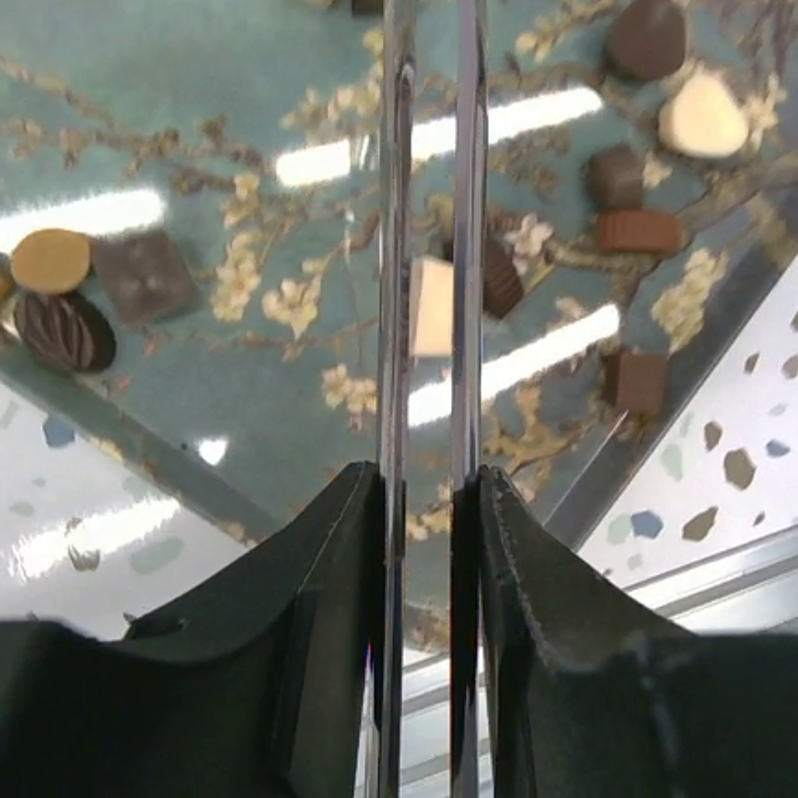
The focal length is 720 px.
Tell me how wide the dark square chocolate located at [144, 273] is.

2.7 centimetres

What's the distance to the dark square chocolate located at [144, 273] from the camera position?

24.5 centimetres

